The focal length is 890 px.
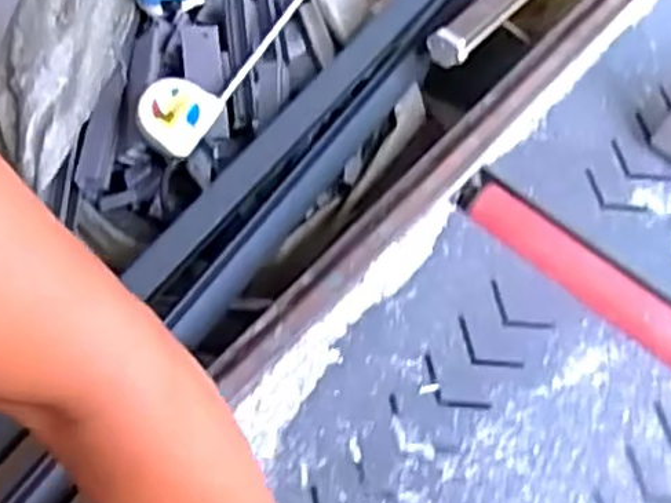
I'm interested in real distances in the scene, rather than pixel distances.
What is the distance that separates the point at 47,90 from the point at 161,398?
0.561 m

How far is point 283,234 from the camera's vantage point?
0.797 meters

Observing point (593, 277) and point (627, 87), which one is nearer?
point (593, 277)

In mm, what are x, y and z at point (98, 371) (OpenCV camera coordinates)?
(-86, 43, 318)

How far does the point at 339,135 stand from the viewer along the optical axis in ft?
2.686

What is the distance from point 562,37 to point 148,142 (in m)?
0.390

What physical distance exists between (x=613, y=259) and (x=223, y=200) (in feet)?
1.054

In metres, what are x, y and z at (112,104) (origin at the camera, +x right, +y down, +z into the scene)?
(-0.217, -0.143, 0.835)

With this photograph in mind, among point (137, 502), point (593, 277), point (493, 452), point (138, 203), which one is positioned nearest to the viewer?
point (137, 502)

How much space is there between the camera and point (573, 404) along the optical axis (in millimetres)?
671

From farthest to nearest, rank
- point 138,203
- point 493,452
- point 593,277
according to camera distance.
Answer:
point 138,203
point 593,277
point 493,452

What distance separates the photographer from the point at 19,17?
34.74 inches

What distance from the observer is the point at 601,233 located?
0.748 m

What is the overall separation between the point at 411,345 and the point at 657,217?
0.247 meters

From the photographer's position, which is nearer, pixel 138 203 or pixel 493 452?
pixel 493 452

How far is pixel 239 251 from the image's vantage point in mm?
776

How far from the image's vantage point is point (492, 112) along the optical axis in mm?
766

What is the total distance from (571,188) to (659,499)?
0.250 m

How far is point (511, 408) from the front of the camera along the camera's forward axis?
0.662m

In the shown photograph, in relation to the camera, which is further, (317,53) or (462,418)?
(317,53)

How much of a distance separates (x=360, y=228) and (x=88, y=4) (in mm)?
390

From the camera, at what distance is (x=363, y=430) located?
631 mm

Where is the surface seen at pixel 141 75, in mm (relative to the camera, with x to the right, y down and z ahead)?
(-194, -176, 858)
